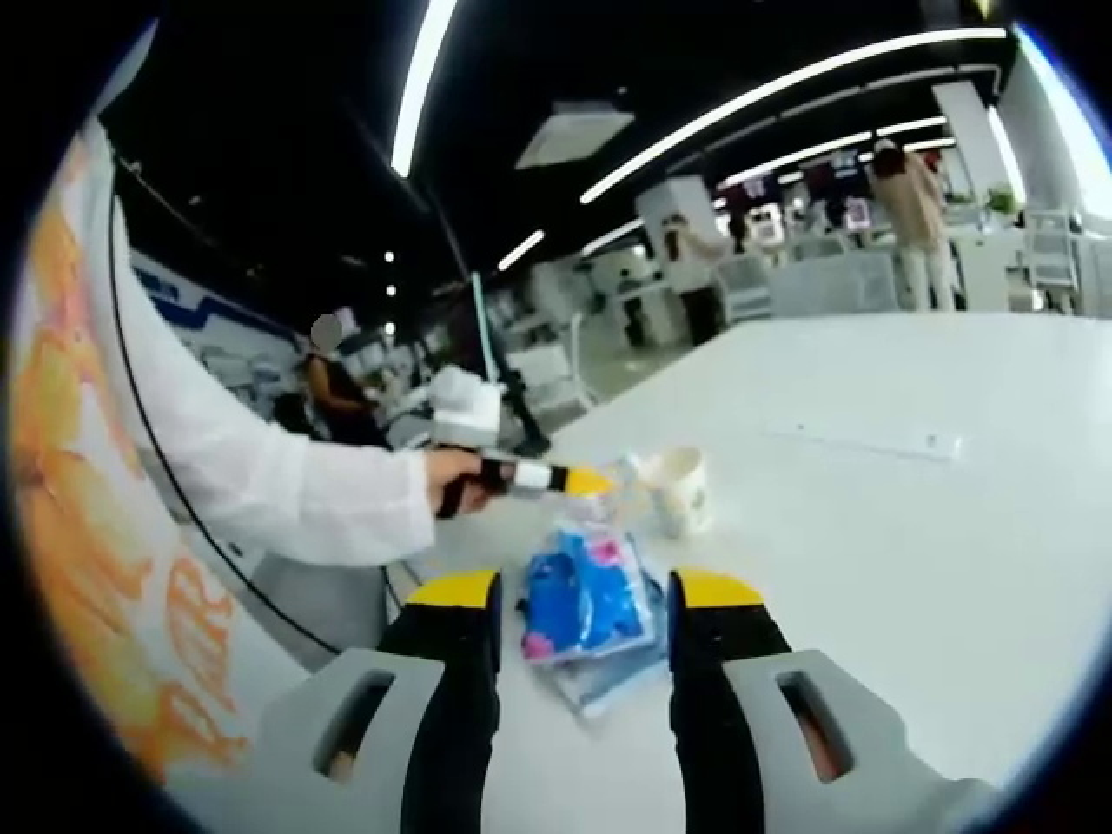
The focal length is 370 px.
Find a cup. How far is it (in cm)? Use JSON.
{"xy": [685, 503], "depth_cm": 34.0}
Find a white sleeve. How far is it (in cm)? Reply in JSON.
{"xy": [296, 496], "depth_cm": 23.8}
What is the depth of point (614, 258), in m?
4.686
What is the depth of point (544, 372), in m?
2.231
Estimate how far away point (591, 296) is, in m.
4.898
